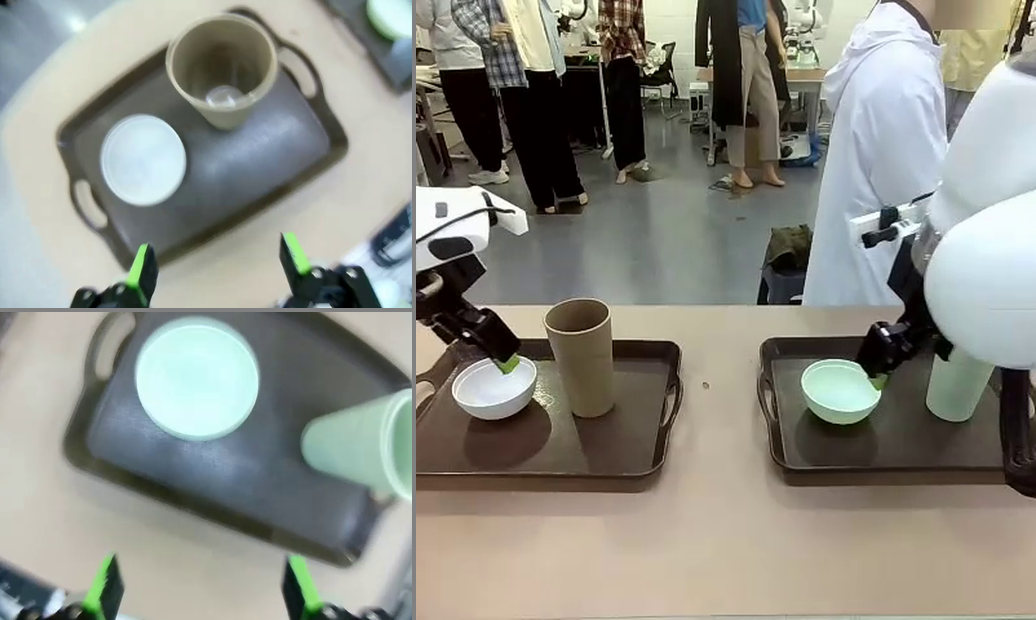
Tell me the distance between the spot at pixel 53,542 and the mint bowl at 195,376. around 25.2 cm
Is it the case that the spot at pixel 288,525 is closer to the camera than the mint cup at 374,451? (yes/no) no
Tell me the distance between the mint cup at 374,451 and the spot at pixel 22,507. around 36.8 cm
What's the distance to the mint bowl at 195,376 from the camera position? around 28.9 cm
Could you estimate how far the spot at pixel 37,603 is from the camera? around 44.7 cm
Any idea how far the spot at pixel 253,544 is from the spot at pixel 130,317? around 30.4 cm
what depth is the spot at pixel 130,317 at around 29.9 cm
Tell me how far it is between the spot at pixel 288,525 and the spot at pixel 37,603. around 46.2 cm
